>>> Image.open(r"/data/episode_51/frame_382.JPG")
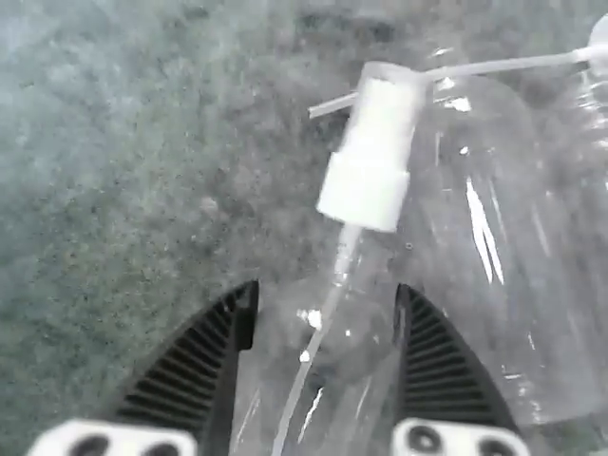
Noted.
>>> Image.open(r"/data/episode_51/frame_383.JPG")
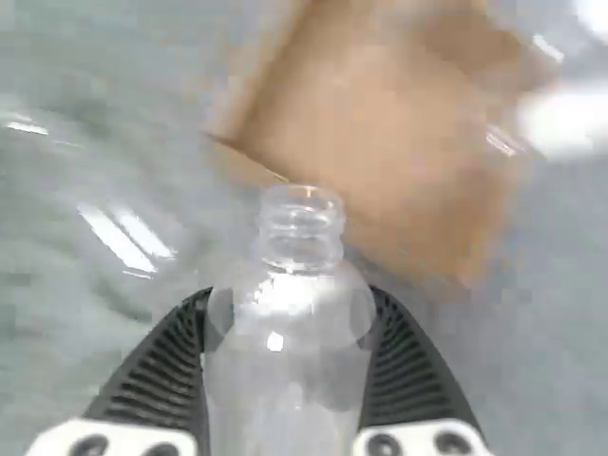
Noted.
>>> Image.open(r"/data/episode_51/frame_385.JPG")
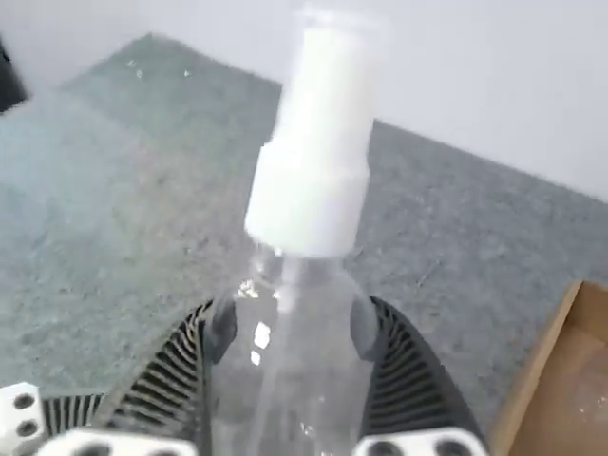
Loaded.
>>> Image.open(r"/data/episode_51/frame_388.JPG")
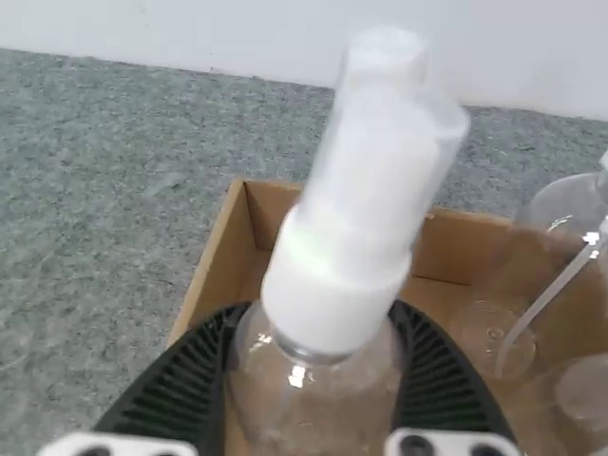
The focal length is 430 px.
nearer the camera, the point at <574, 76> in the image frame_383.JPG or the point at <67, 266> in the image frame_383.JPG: The point at <67, 266> in the image frame_383.JPG.
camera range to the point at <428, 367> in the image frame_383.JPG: 0.093 m.
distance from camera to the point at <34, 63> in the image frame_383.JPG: 0.236 m.
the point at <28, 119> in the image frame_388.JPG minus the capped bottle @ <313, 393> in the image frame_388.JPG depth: 0.173 m.
